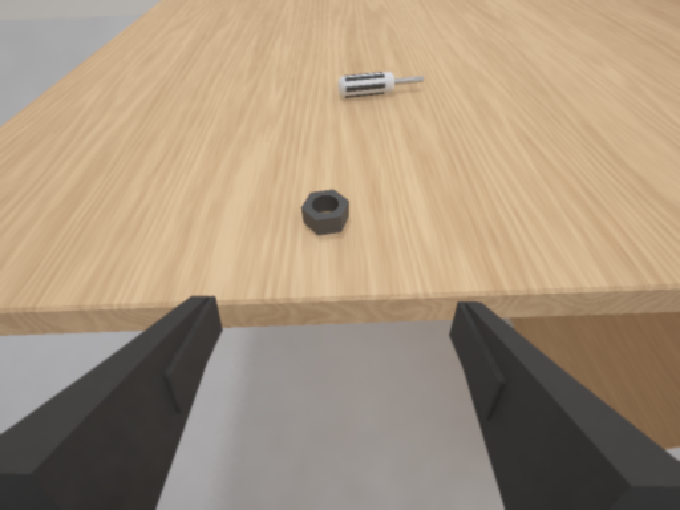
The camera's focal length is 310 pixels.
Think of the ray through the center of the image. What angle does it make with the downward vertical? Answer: About 39°
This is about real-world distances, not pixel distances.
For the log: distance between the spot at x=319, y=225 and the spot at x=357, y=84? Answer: About 181 millimeters
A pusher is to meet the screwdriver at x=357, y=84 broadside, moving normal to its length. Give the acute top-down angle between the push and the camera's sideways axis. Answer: About 82°
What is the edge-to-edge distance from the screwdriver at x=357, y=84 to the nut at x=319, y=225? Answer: About 148 millimeters
